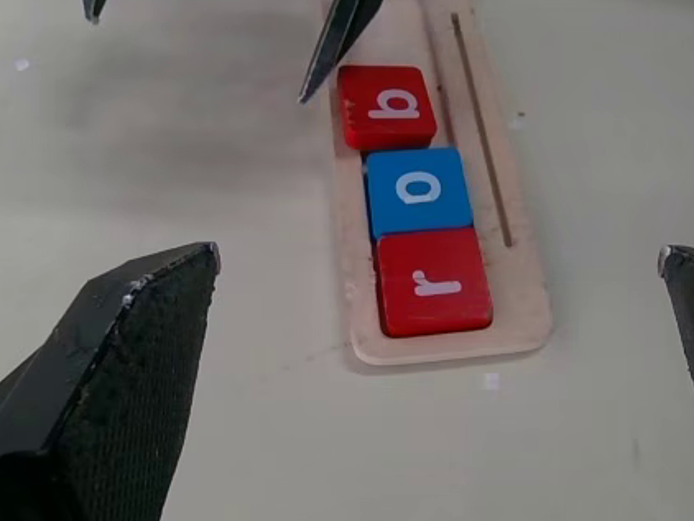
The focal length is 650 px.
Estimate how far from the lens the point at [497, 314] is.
18.2 cm

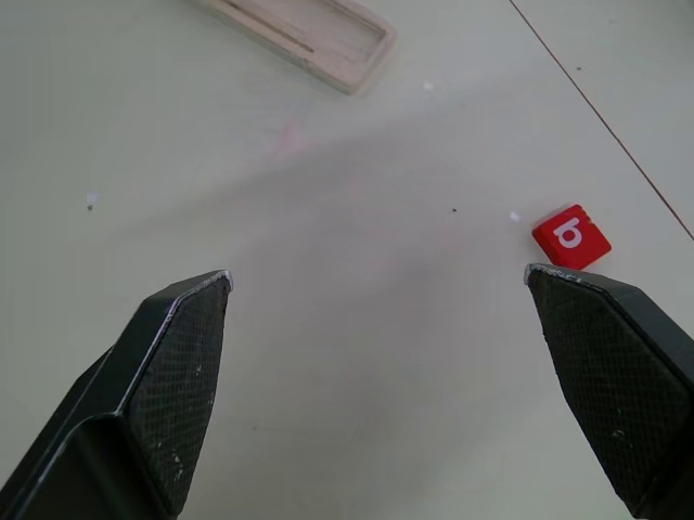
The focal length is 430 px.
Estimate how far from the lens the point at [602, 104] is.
25.2 cm

